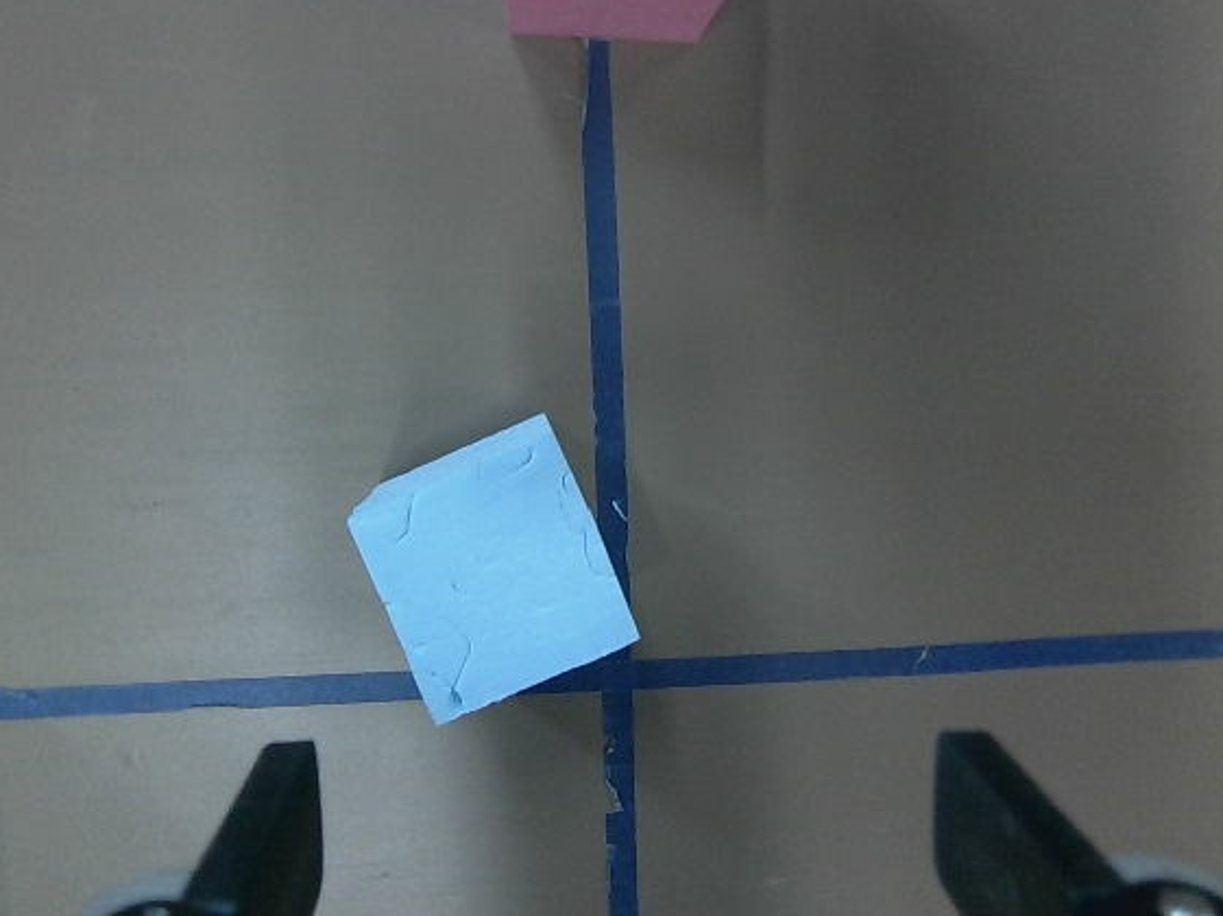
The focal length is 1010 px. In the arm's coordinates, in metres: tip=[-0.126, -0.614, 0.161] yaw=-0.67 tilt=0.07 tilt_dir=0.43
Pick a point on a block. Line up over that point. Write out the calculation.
Block: pixel (495, 568)
Spot straight below the gripper: (579, 594)
Offset right in the image ≈ -0.022 m
Offset up in the image ≈ 0.008 m
Image right, in the arm's axes = (cos(yaw), sin(yaw)) = (cos(-0.67), sin(-0.67)) = (0.784, -0.621)
Image up, in the arm's axes = (-sin(yaw), cos(yaw)) = (0.621, 0.784)
Move = offset right × image right + offset up × image up = -0.022 × (0.784, -0.621) + 0.008 × (0.621, 0.784) = (-0.012, 0.020) m
New position = tip + move = (-0.126, -0.614) + (-0.012, 0.020) = (-0.138, -0.594) m
Length of the move = √((-0.012)² + 0.020²) = 0.023 m
Lined up before moving (within 0.02 m)? 0.023 ≥ 0.02, so no
